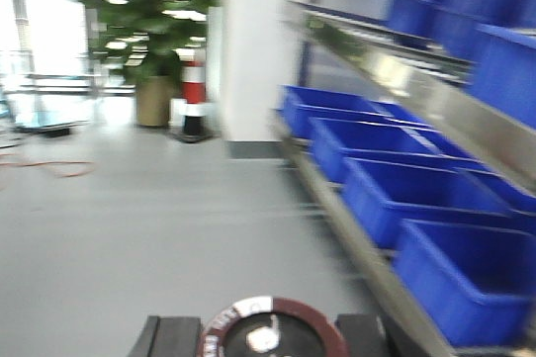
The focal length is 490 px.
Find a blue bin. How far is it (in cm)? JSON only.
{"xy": [298, 115], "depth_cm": 218.6}
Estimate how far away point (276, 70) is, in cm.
255.9
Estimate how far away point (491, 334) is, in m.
1.179
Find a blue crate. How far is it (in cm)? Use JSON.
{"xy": [467, 256], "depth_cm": 145.4}
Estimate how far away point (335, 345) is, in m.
0.107
